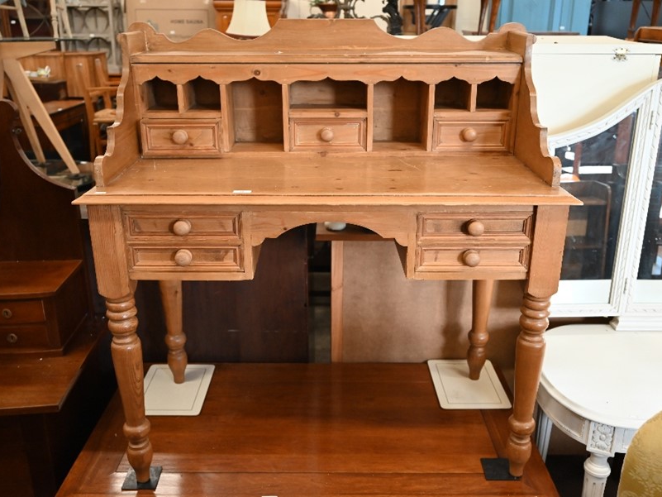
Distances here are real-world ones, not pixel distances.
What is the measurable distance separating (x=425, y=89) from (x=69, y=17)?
835 cm

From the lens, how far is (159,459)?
1.70 meters

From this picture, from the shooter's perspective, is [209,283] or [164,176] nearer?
[164,176]

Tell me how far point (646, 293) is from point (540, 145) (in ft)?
2.47

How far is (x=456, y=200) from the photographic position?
1337 mm

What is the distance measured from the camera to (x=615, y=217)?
1.86 m

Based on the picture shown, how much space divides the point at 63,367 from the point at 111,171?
63 centimetres

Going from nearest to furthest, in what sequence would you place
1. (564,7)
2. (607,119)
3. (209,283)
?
1. (607,119)
2. (209,283)
3. (564,7)

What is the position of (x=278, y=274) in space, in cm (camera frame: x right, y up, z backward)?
(-17, -8, -205)

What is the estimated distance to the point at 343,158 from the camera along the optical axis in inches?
66.2

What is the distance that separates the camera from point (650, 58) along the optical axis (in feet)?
6.00

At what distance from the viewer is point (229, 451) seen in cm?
171

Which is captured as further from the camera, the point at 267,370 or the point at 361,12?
the point at 361,12

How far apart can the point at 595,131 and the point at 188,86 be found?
1.13 meters

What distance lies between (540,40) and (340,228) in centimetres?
83

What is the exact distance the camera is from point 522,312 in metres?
1.49

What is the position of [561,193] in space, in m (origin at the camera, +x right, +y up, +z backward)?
(0.50, 0.12, -1.36)

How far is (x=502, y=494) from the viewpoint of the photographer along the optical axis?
5.14 ft

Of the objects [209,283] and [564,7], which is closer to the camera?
[209,283]

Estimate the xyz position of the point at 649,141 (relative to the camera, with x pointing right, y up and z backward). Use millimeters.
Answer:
(891, 298, -1770)

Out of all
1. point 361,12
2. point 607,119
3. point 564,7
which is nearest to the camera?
point 607,119

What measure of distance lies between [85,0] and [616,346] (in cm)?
848

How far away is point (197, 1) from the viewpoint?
807cm
